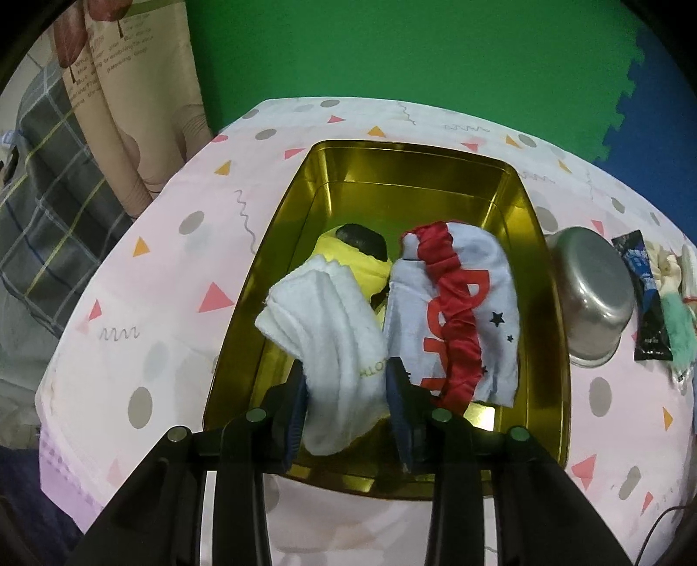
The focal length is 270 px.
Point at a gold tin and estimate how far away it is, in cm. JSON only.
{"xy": [388, 187], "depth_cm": 23.0}
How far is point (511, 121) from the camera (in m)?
0.29
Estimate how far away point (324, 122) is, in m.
0.32
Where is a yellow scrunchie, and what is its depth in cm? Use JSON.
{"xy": [371, 272], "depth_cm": 15.2}
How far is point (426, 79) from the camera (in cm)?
29.5
